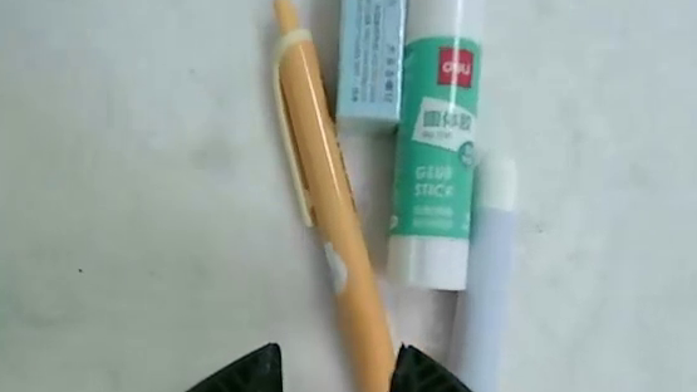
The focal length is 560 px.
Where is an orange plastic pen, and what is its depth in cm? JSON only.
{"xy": [334, 209], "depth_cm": 14.2}
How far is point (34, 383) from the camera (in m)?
0.150
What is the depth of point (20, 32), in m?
0.147
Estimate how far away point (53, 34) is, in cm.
14.7
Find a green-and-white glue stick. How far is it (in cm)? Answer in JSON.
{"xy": [435, 158], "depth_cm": 13.2}
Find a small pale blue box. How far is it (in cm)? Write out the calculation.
Position in the image: (371, 44)
Edges: (339, 44), (403, 47)
Size in the image = sqrt((403 - 339)^2 + (47 - 44)^2) = 64 px
True size: about 1.5 cm
Depth = focal length * true size / size in the image = 560 * 1.5 / 64 = 13.1 cm
